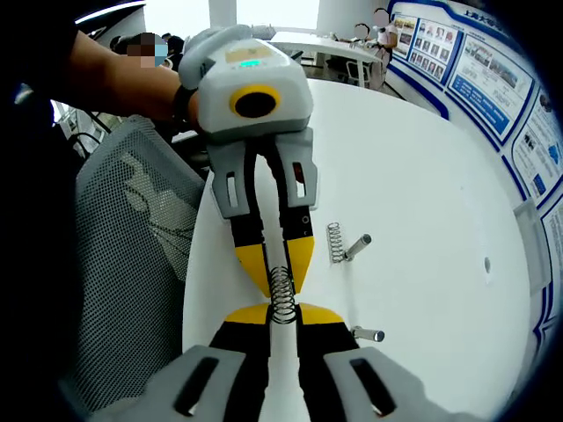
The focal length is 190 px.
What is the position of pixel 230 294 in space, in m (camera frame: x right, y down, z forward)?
(-0.065, 0.092, 0.198)

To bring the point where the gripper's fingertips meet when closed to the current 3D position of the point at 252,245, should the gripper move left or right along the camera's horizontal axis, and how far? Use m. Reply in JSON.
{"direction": "left", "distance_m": 0.028}

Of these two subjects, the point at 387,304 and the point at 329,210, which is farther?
the point at 329,210

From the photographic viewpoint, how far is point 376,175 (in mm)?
303

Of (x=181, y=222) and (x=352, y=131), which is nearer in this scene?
(x=181, y=222)

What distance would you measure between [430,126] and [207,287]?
2.644 ft

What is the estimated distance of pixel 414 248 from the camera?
9.29 inches

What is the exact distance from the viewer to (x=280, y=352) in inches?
6.62

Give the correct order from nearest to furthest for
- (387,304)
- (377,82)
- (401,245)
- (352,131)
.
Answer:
(387,304) < (401,245) < (352,131) < (377,82)

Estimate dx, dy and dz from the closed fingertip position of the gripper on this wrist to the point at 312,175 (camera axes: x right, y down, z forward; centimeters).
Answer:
(1.6, -9.2, 0.8)

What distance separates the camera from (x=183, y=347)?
0.522 ft

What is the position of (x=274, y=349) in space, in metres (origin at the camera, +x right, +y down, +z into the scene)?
(-0.011, 0.149, 0.169)

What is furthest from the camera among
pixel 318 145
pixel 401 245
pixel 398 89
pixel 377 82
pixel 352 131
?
pixel 398 89

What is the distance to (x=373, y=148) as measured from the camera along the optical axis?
343 mm

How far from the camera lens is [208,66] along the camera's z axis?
75 millimetres

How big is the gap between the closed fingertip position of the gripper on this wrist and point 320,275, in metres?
0.10

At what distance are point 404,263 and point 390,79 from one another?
153.42 inches

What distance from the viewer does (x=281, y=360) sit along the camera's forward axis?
0.16 m

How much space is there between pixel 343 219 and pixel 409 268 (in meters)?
0.13

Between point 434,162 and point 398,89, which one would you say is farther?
point 398,89

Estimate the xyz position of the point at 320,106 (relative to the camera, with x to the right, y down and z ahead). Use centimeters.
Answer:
(9.3, -28.6, 41.7)

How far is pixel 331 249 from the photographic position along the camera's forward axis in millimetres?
232

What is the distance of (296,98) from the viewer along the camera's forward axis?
0.293ft

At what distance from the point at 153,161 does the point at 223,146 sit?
0.474ft

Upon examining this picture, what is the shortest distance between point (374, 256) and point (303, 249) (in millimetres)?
148

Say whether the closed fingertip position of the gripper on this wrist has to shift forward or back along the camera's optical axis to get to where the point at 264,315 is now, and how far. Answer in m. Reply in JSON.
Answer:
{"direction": "back", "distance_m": 0.035}

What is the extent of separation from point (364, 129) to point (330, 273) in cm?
34.6
